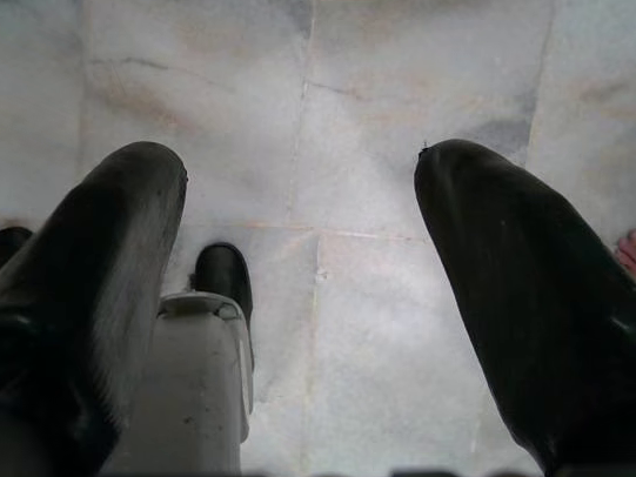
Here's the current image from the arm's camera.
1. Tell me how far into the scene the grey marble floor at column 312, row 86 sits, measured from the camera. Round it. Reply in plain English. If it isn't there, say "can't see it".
Relative to the camera, the grey marble floor at column 312, row 86 sits at a depth of 24 inches.
